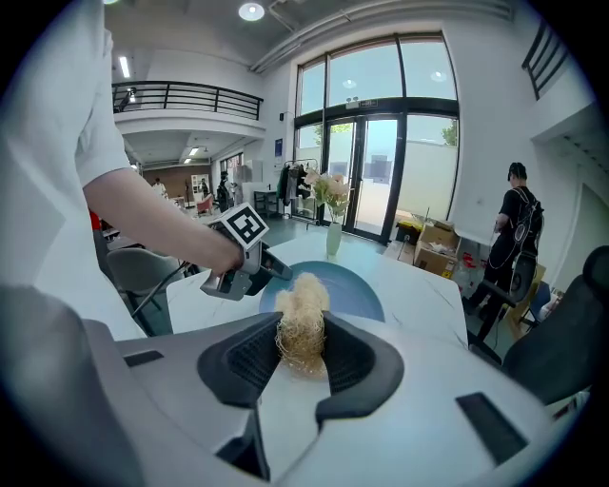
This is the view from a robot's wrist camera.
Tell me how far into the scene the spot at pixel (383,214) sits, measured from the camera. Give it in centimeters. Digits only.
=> 250
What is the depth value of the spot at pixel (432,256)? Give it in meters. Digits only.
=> 1.31
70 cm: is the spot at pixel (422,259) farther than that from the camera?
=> yes
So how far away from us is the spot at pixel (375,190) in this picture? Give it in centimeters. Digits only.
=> 249
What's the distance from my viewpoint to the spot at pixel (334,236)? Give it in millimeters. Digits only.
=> 535
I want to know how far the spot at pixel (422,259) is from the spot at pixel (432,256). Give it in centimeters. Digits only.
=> 12
